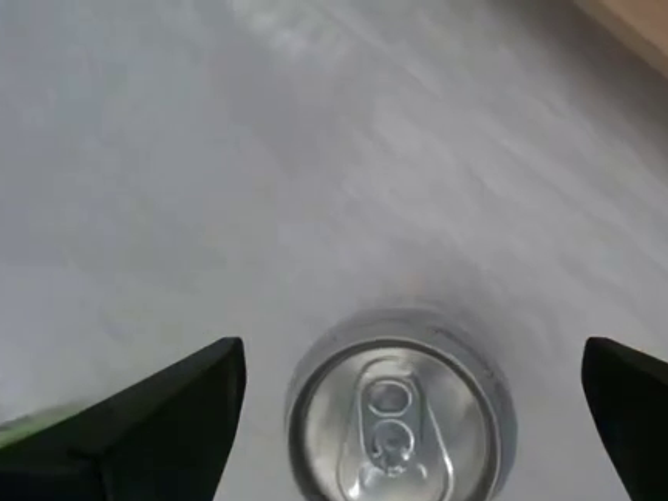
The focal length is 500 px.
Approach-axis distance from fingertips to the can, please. 1.2 cm
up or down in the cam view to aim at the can down
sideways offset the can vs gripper left by 0.4 cm
